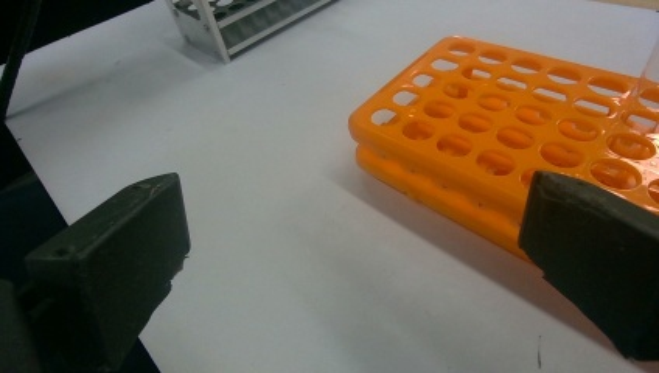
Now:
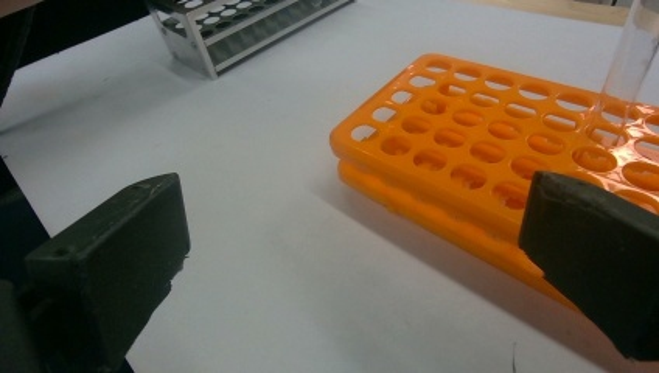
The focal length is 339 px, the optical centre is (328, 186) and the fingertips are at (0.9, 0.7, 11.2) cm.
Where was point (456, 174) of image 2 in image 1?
[482, 160]
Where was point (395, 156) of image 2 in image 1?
[417, 140]
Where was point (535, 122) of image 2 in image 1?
[566, 106]
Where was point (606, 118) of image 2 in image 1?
[643, 104]
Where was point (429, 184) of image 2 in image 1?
[454, 170]
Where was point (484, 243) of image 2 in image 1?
[509, 232]
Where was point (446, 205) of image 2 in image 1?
[471, 193]
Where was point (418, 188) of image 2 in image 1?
[442, 175]
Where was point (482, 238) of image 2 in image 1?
[508, 227]
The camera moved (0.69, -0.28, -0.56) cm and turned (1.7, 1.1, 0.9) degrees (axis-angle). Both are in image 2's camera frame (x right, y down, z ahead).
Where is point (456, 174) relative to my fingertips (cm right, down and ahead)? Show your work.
In image 1: (482, 160)
Lens distortion: small
With the camera's turn undone = (482, 160) rotated by (-1.7, -1.1, -0.9) degrees = (474, 168)
Disparity in x = 474 − 456 = 18 px
Pixels from centre = 474 − 328 = 146 px
Depth = (focal length × move right − pixels from centre × move ahead) ÷ disparity = (339 × 0.69 − 146 × (-0.56)) ÷ 18 = (233.91 − (-81.76)) ÷ 18 = 315.67 ÷ 18 = 17.5 cm
Right of the camera = (x − centre x) × depth ÷ focal length = (456 − 328) × 17.5 ÷ 339 = 6.6 cm
Down from the camera = (y − centre y) × depth ÷ focal length = (174 − 186) × 17.5 ÷ 339 = -0.6 cm
From the fingertips = (right, down, depth) − fingertips = (6.6, -0.6, 17.5) − (0.9, 0.7, 11.2) = (5.7, -1.3, 6.3) cm
Between the fingers? no
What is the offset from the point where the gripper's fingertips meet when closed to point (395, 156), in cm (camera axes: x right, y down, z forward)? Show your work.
In image 1: (417, 140)
Lens distortion: small
With the camera's turn undone = (417, 140) rotated by (-1.7, -1.1, -0.9) degrees = (409, 149)
Disparity in x = 409 − 395 = 14 px
Pixels from centre = 409 − 328 = 81 px
Depth = (focal length × move right − pixels from centre × move ahead) ÷ disparity = (339 × 0.69 − 81 × (-0.56)) ÷ 14 = (233.91 − (-45.36)) ÷ 14 = 279.27 ÷ 14 = 19.9 cm
Right of the camera = (x − centre x) × depth ÷ focal length = (395 − 328) × 19.9 ÷ 339 = 3.9 cm
Down from the camera = (y − centre y) × depth ÷ focal length = (156 − 186) × 19.9 ÷ 339 = -1.8 cm
From the fingertips = (right, down, depth) − fingertips = (3.9, -1.8, 19.9) − (0.9, 0.7, 11.2) = (3.0, -2.5, 8.7) cm
Between the fingers? no
